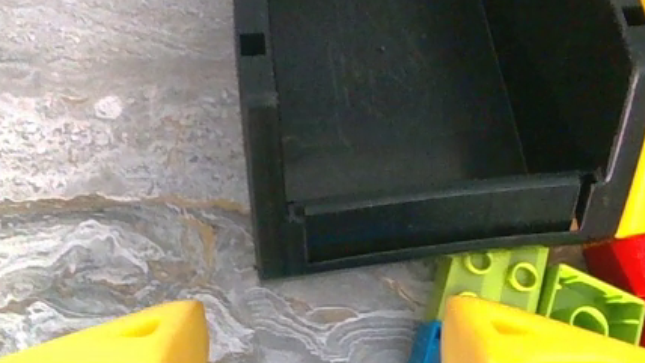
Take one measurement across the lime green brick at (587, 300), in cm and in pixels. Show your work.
True size ≈ 3.4 cm
Edge pixels: (543, 286), (642, 319)
Apparent size = √((642 - 543)² + (319 - 286)²) = 104 px
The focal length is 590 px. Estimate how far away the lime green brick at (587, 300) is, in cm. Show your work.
Depth = focal length × true size / apparent size = 590 × 3.4 / 104 = 19.3 cm
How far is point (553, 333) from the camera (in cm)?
7.5
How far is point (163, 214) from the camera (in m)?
0.22
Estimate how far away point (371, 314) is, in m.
0.21
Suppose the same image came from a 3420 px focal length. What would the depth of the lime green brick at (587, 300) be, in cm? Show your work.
Depth = focal length × true size / apparent size = 3420 × 3.4 / 104 = 111.8 cm
